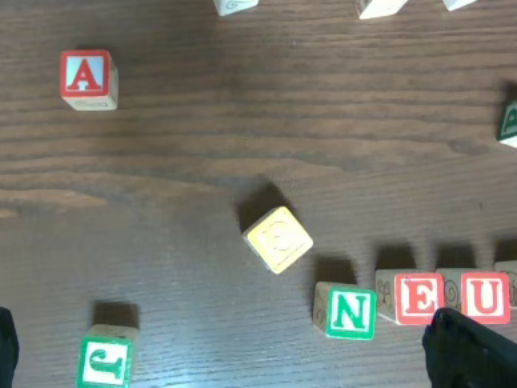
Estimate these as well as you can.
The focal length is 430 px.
Judging by the image, how wide do you think the yellow-faced cube at x=277, y=239 is, in cm?
=> 3.1
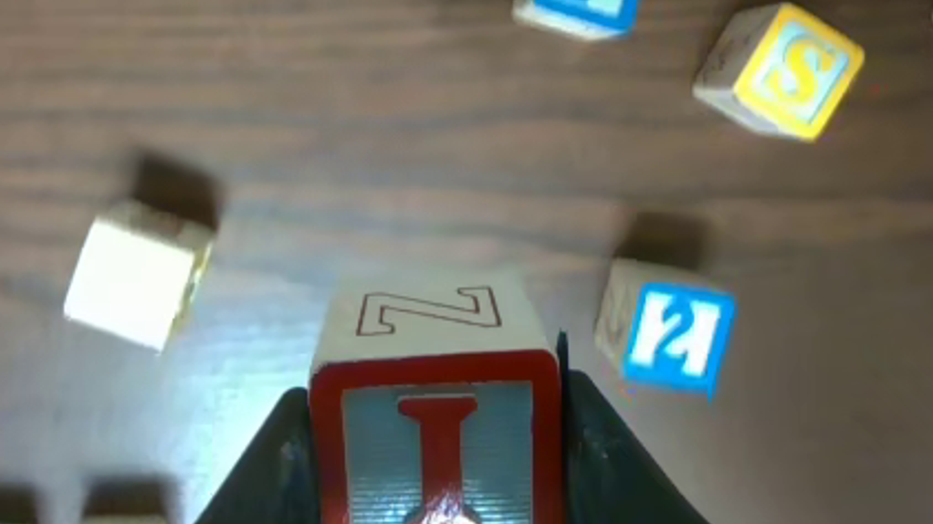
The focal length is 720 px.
Judging by the image, how wide do you think the yellow block at x=805, y=63 is, in cm?
=> 3.0
